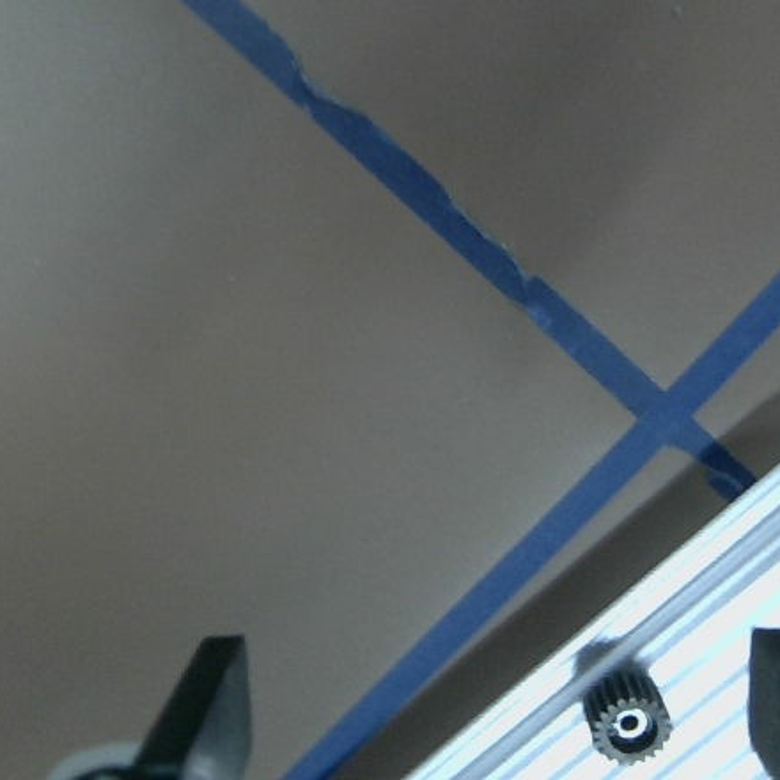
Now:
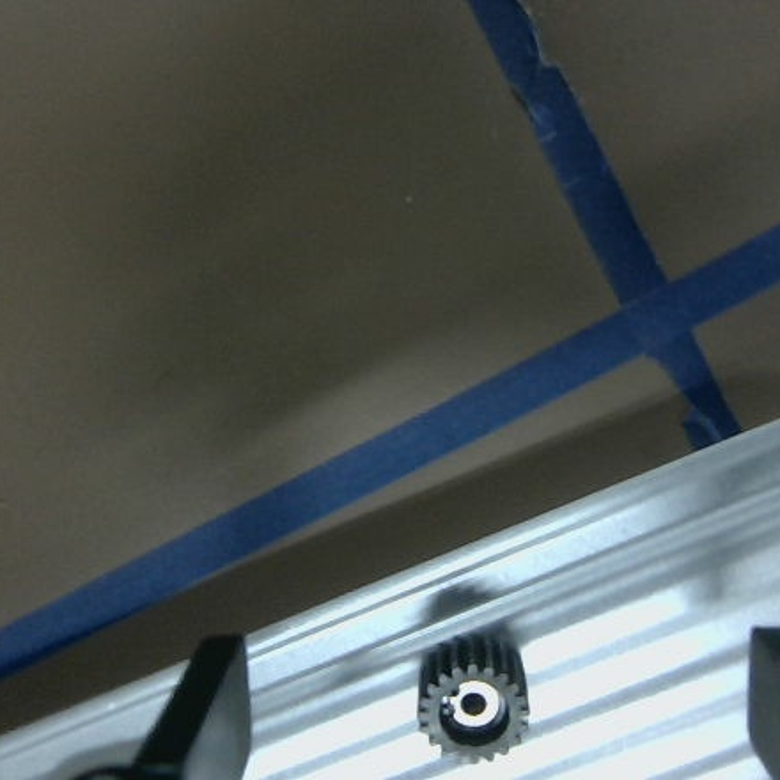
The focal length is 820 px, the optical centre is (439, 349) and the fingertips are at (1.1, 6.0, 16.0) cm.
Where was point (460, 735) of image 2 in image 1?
[626, 747]
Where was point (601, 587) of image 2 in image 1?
[690, 610]
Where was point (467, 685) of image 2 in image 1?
[621, 714]
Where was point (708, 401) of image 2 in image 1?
[720, 461]
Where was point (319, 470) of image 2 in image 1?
[466, 598]
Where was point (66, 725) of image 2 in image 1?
out of view
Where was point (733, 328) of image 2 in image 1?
[720, 406]
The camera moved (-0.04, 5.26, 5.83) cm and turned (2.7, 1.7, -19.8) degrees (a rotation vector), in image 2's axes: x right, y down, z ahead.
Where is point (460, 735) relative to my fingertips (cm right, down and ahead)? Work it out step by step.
Match in image 1: (626, 747)
Lens distortion: small
Without the rotation = (626, 747) rotated by (-2.7, -1.7, 19.8) degrees = (450, 831)
Parallax in y = 831 - 735 = 96 px
Pixels from centre = 831 - 349 = 482 px
Depth = (focal length * move down - pixels from centre * move ahead) / parallax = (820 * 5.26 - 482 * 5.83) / 96 = (4313.2 - 2810.06) / 96 = 1503.14 / 96 = 15.7 cm
Right of the camera = (x - centre x) * depth / focal length = (460 - 439) * 15.7 / 820 = 0.4 cm
Down from the camera = (y - centre y) * depth / focal length = (735 - 349) * 15.7 / 820 = 7.4 cm
From the fingertips = (right, down, depth) - fingertips = (0.4, 7.4, 15.7) - (1.1, 6.0, 16.0) = (-0.7, 1.4, -0.3) cm
Would closing now pinch that exact spot? maybe
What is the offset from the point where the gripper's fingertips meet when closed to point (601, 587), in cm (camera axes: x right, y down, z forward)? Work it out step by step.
Match in image 1: (690, 610)
Lens distortion: small
Without the rotation = (690, 610) rotated by (-2.7, -1.7, 19.8) degrees = (558, 717)
Parallax in y = 717 - 587 = 130 px
Pixels from centre = 717 - 349 = 368 px
Depth = (focal length * move down - pixels from centre * move ahead) / parallax = (820 * 5.26 - 368 * 5.83) / 130 = (4313.2 - 2145.44) / 130 = 2167.76 / 130 = 16.7 cm
Right of the camera = (x - centre x) * depth / focal length = (601 - 439) * 16.7 / 820 = 3.3 cm
Down from the camera = (y - centre y) * depth / focal length = (587 - 349) * 16.7 / 820 = 4.8 cm
From the fingertips = (right, down, depth) - fingertips = (3.3, 4.8, 16.7) - (1.1, 6.0, 16.0) = (2.2, -1.2, 0.7) cm
Would closing now pinch that exact spot? maybe
